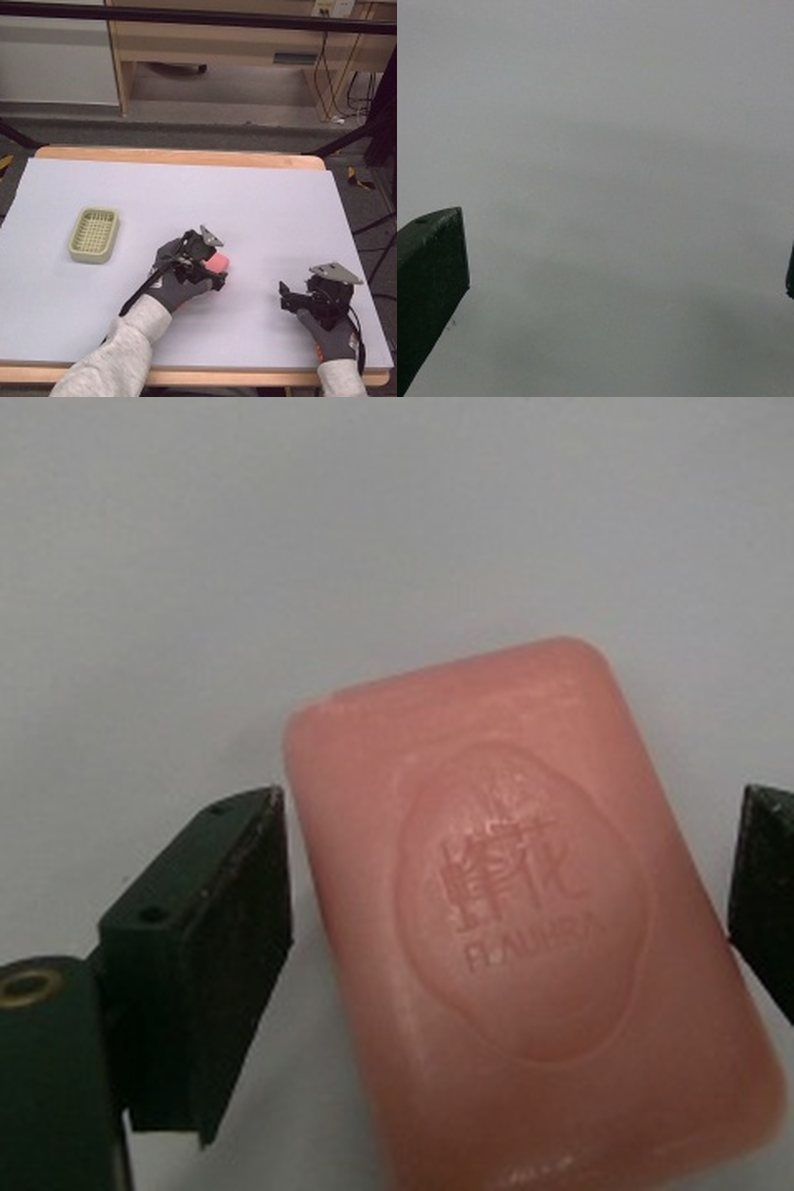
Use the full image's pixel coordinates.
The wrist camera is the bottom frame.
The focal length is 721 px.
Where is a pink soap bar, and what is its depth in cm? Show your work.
Location: (530, 924)
Endpoints: (342, 978), (700, 885)
Size in the image = √((700 - 342)² + (978 - 885)²) = 370 px
True size ≈ 5.1 cm
Depth = focal length × true size / size in the image = 721 × 5.1 / 370 = 9.9 cm
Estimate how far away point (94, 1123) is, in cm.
5.0
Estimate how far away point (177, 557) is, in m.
0.150
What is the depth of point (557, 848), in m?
0.099
